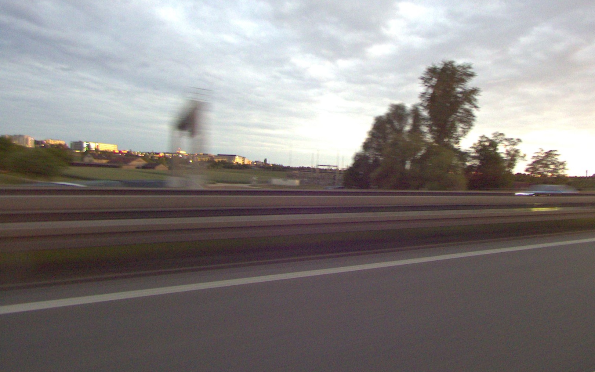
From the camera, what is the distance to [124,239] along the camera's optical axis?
18.7 feet

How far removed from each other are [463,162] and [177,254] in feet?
258

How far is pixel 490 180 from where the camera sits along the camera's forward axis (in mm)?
76575

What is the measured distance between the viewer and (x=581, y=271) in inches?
245

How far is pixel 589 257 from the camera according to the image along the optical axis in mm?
7507

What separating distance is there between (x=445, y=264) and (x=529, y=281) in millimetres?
1502

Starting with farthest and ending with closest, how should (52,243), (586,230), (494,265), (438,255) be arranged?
(586,230) → (438,255) → (494,265) → (52,243)

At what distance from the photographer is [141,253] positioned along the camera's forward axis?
6654 millimetres

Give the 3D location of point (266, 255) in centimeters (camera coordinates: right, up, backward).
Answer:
(-58, -126, -692)

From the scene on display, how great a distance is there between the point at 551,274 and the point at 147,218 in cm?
834

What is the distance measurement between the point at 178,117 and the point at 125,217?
33297mm

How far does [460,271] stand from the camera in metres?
6.14

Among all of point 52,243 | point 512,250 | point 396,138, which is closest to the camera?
point 52,243

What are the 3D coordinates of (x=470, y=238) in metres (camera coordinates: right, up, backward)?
(4.56, -1.33, -9.26)

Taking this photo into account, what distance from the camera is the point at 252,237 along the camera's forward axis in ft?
21.8

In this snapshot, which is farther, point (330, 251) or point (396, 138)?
point (396, 138)

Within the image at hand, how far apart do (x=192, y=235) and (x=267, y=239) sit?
1996 mm

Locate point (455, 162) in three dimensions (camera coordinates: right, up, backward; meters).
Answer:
(30.75, 4.34, -68.58)

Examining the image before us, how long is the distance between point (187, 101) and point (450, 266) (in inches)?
1194

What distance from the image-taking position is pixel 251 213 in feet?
32.6

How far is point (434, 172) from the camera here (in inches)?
2628

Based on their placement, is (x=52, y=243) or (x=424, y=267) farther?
(x=424, y=267)
